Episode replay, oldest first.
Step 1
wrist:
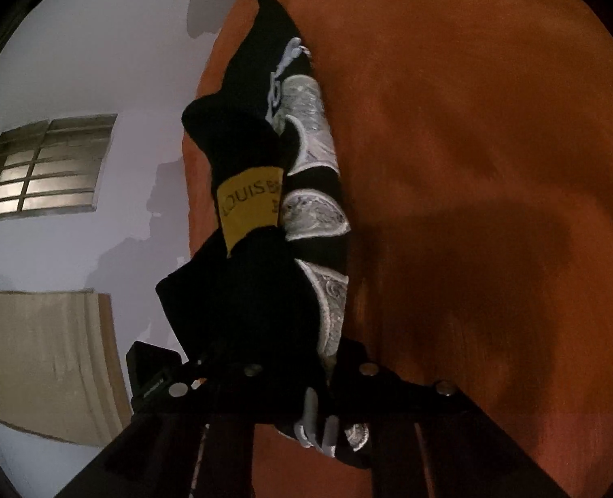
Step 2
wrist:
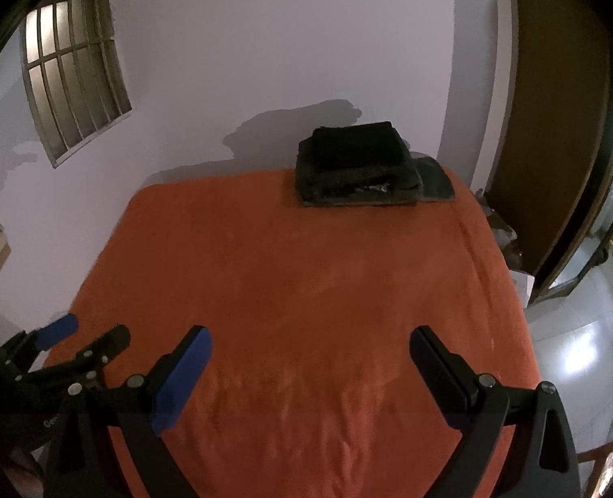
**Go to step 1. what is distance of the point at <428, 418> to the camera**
2.4 inches

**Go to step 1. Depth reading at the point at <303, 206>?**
4.9 inches

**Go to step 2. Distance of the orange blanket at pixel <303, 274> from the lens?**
24.4 inches

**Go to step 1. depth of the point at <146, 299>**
30.8 inches

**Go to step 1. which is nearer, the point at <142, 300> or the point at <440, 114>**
the point at <440, 114>

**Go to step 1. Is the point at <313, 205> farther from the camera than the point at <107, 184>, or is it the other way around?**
the point at <107, 184>

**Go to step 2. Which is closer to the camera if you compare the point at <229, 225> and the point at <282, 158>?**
the point at <229, 225>

